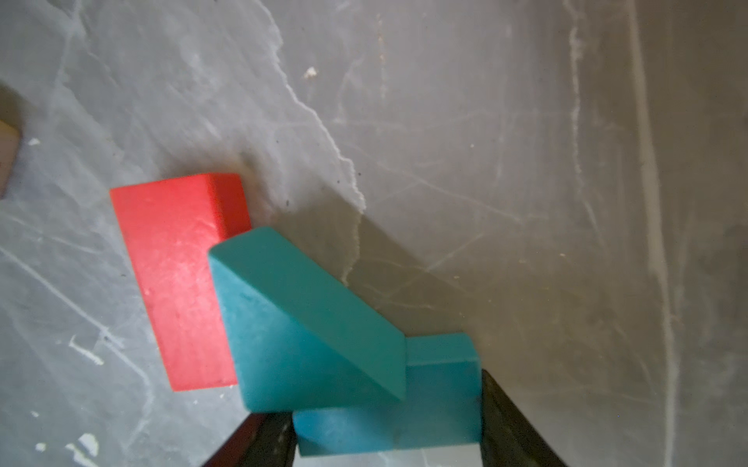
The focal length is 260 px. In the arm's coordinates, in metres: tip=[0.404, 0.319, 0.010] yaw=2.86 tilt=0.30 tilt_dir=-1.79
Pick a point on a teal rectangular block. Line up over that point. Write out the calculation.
Teal rectangular block: at (441, 388)
Going straight down, the gripper lands at: (377, 382)
Gap right in the picture ~ 0.018 m
Gap up in the picture ~ 0.013 m, ignoring height (the point only appears below the landing spot because of the viewpoint)
Picture right, in the arm's axes = (cos(yaw), sin(yaw)) = (cos(2.86), sin(2.86)) = (-0.961, 0.278)
Picture up, in the arm's axes = (-sin(yaw), cos(yaw)) = (-0.278, -0.961)
Move = gap right * picture right + gap up * picture up = 0.018 * (-0.961, 0.278) + 0.013 * (-0.278, -0.961) = (-0.021, -0.007) m
Goal = tip + move = (0.404, 0.319) + (-0.021, -0.007) = (0.383, 0.312) m
Distance to move = sqrt((-0.021)**2 + (-0.007)**2) = 0.022 m
Already lined up (within 0.02 m)? 0.022 >= 0.02, so no
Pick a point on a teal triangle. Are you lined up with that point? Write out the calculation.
Teal triangle: at (299, 323)
Going straight down, the gripper lands at: (377, 382)
Gap right in the picture ~ -0.019 m
Gap up in the picture ~ 0.035 m
Picture right, in the arm's axes = (cos(yaw), sin(yaw)) = (cos(2.86), sin(2.86)) = (-0.961, 0.278)
Picture up, in the arm's axes = (-sin(yaw), cos(yaw)) = (-0.278, -0.961)
Move = gap right * picture right + gap up * picture up = -0.019 * (-0.961, 0.278) + 0.035 * (-0.278, -0.961) = (0.009, -0.039) m
Goal = tip + move = (0.404, 0.319) + (0.009, -0.039) = (0.413, 0.280) m
Distance to move = sqrt(0.009**2 + (-0.039)**2) = 0.040 m
Lined up (within 0.02 m)? 0.040 >= 0.02, so no
